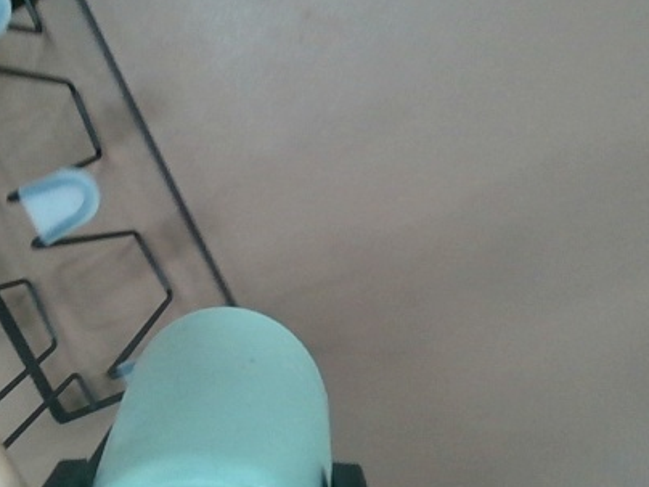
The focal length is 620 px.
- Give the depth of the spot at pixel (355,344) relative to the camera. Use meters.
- 0.371 meters
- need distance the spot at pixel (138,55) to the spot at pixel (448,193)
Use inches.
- 7.4 inches
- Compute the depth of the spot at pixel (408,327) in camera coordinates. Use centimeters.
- 37.1 centimeters
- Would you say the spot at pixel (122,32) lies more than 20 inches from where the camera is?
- no
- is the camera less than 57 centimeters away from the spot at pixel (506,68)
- yes
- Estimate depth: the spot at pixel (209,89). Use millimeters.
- 342 millimeters
